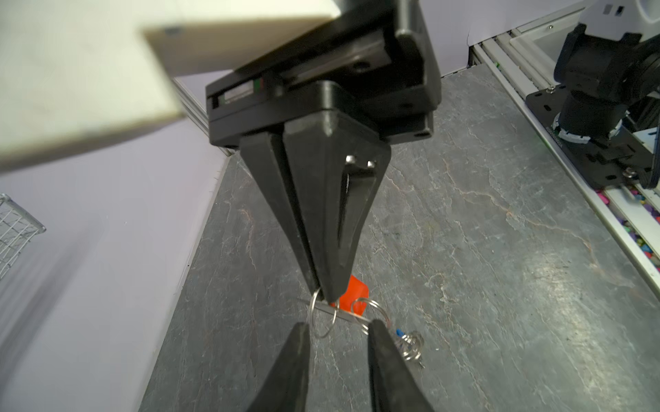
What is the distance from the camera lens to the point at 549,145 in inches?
14.14

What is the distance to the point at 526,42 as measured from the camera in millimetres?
493

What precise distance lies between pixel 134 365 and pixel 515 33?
1.001 m

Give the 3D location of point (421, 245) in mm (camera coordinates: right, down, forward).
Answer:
(131, 60, 349)

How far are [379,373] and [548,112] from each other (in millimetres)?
495

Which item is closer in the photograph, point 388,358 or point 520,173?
point 388,358

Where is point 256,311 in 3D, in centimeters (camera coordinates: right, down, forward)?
(-13.3, 17.5, 39.8)

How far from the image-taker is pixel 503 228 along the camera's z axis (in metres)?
0.320

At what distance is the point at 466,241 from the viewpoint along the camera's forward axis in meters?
0.329

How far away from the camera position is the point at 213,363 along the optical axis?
37.8 cm

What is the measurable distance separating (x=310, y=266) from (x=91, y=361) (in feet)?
1.685

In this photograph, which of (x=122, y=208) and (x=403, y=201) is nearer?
(x=403, y=201)

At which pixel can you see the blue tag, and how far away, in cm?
(399, 333), 29.5 cm

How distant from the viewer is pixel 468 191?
1.202ft

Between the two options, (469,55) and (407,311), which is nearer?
(407,311)

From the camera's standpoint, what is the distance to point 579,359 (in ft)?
0.759

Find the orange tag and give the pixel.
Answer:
(351, 296)

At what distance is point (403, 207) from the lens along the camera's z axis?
0.396m

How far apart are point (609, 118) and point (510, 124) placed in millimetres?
119
